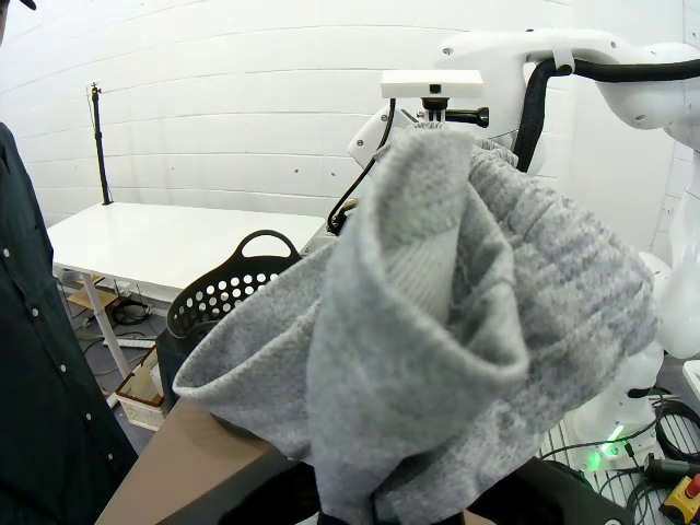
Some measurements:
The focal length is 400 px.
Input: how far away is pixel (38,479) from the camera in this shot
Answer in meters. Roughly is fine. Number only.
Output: 0.3
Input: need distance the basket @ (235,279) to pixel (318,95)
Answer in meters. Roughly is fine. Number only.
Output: 1.2
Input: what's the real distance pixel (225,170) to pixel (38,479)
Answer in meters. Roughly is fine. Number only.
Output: 1.6
